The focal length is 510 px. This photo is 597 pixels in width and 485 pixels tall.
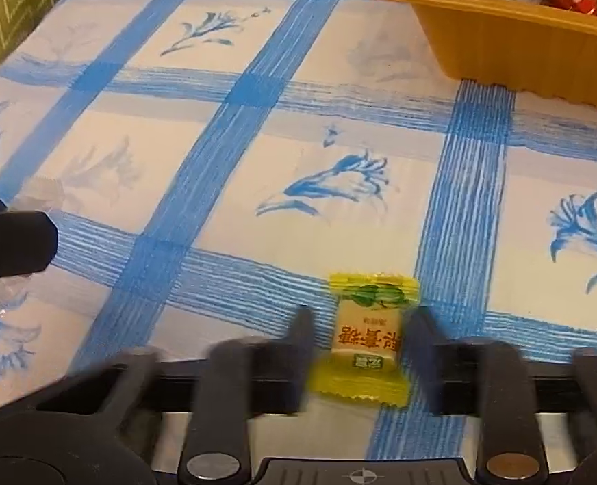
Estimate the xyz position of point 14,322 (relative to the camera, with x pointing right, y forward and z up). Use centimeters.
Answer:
(-12.5, 19.8, -3.7)

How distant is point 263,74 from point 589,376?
0.758ft

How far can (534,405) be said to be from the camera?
0.226 ft

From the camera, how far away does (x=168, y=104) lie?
26.2 centimetres

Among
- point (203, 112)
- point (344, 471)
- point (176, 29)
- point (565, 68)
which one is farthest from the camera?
point (176, 29)

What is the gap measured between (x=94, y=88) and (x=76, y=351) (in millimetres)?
170

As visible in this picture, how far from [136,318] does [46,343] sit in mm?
43

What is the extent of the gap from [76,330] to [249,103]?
138mm

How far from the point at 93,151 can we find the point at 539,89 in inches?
8.97

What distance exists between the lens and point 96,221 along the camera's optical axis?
222 millimetres

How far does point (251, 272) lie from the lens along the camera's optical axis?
195 mm

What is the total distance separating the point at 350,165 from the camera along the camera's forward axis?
0.714 ft

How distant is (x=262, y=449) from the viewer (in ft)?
0.504

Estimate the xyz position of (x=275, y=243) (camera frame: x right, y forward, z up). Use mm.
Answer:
(-9, 201, 0)

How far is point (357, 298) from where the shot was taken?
0.151 m

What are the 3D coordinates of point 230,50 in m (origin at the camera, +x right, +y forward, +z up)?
(-0.042, 0.283, 0.111)

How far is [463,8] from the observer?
0.176 meters

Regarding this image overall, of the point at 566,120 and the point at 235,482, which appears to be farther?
the point at 566,120

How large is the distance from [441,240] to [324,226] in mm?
46

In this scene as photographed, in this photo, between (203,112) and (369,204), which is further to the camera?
(203,112)

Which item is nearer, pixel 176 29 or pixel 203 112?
pixel 203 112

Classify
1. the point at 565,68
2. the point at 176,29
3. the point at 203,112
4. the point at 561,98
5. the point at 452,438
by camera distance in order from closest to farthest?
the point at 452,438
the point at 565,68
the point at 561,98
the point at 203,112
the point at 176,29

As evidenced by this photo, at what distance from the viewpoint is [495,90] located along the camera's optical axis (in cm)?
23.0
